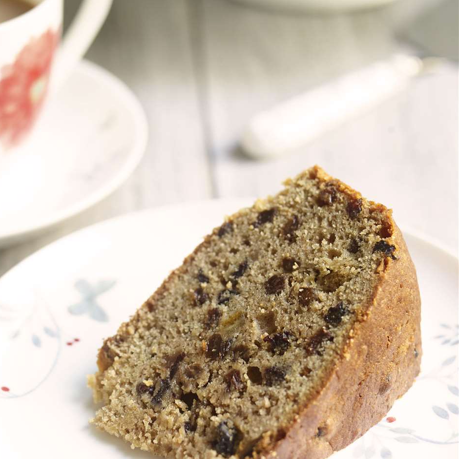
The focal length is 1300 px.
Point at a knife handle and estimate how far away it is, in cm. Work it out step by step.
Position in the image: (327, 106)
Edge pixels: (242, 147), (421, 61)
Apparent span = √((421 - 242)² + (147 - 61)²) = 199 px
Actual span ≈ 8.9 cm
Distance = focal length · actual span / apparent span = 1300 · 8.9 / 199 = 58.1 cm
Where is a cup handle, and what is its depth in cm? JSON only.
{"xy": [86, 10], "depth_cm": 56.3}
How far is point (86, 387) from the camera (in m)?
0.432
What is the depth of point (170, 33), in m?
0.674
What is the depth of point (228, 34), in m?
0.670
